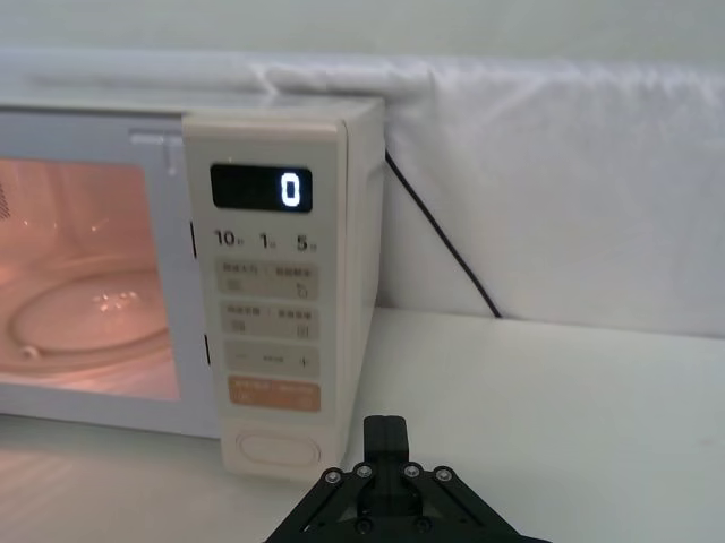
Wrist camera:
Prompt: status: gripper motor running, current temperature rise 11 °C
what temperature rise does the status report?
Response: it reports a temperature rise of 11 °C.

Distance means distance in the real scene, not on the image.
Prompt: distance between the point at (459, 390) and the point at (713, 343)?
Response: Roughly 33.0 centimeters.

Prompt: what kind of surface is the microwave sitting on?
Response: a plain white surface

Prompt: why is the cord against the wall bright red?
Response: the cord isn't red, it's black.

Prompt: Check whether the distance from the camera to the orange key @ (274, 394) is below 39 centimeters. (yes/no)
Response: Yes.

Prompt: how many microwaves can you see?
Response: there's one microwave.

